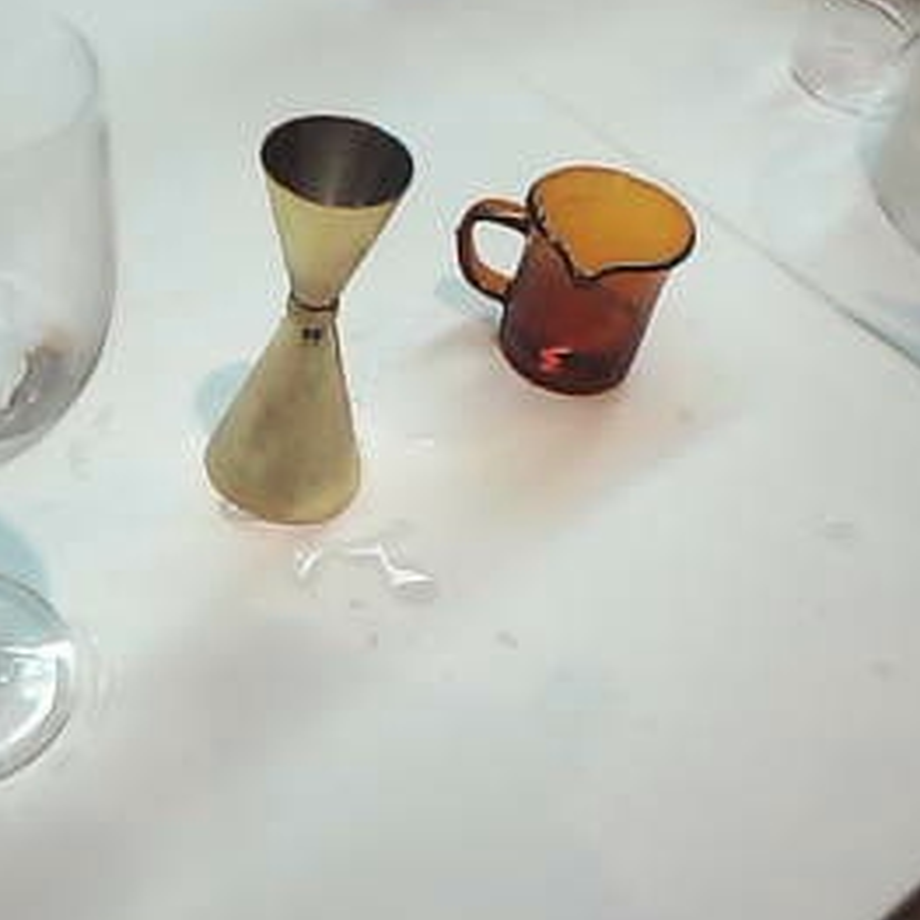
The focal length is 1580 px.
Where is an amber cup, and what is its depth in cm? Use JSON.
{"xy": [603, 229], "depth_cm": 56.3}
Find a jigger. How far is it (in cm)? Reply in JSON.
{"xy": [285, 446], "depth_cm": 49.2}
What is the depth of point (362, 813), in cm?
43.3
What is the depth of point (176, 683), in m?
0.454
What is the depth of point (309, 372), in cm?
47.8
